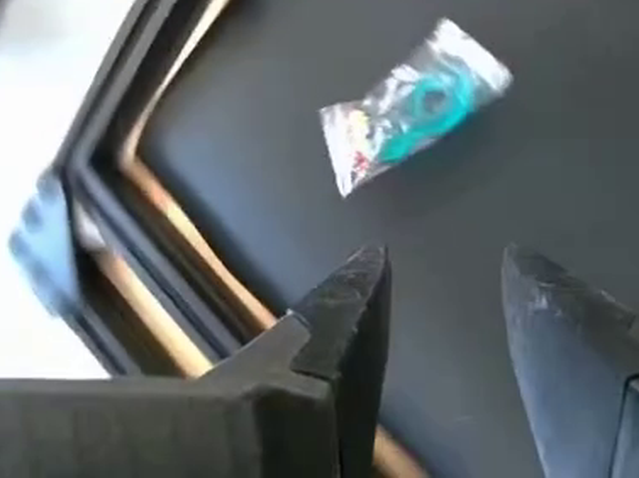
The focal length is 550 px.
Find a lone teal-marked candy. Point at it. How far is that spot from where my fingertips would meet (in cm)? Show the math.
Where the fingertips would meet: at (452, 273), depth ~ 11.0 cm
Lone teal-marked candy: at (416, 122), depth ~ 20.6 cm
Forward = object depth - fingertip depth = 20.6 - 11.0 = 9.6 cm
Right of the fingertips ~ -0.5 cm
Down from the fingertips ~ -3.9 cm
Distance = sqrt(forward**2 + right**2 + down**2) = sqrt(9.6**2 + (-0.5)**2 + (-3.9)**2) = 10.4 cm
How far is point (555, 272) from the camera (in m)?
0.091
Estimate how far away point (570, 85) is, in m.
0.196
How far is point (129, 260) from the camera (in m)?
0.264
